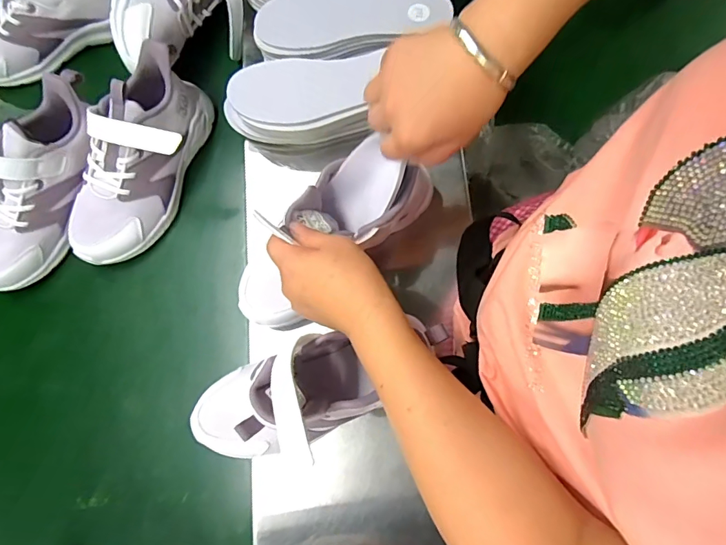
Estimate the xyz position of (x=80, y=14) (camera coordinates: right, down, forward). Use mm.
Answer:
(-316, -288, 497)

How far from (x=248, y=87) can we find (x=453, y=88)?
250 millimetres

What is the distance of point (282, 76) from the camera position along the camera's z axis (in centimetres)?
44.8

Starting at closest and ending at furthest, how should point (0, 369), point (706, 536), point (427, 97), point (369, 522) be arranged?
point (706, 536) < point (427, 97) < point (369, 522) < point (0, 369)

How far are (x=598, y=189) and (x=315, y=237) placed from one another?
189 mm

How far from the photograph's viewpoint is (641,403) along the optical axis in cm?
16.4

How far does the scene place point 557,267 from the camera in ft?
0.85

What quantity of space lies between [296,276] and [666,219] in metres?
0.22

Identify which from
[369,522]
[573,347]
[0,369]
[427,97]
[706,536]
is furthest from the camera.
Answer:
[0,369]

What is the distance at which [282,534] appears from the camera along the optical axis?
1.322 feet

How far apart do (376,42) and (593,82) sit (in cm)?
143.2

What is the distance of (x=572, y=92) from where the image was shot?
1.59 meters

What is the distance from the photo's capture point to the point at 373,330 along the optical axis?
11.51 inches

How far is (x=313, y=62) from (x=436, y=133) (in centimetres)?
23.0

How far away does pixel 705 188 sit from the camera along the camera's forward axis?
0.556 ft

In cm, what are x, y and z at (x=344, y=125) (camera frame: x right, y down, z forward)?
(-1.9, -15.0, 45.5)

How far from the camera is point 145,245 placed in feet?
1.57

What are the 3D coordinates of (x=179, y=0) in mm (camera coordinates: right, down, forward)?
(-196, -292, 477)

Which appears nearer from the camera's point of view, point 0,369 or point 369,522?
point 369,522

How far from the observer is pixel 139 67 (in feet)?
1.49

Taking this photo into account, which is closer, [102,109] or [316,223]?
[316,223]

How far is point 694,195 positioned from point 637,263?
1.29 inches

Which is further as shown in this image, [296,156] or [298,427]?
[296,156]
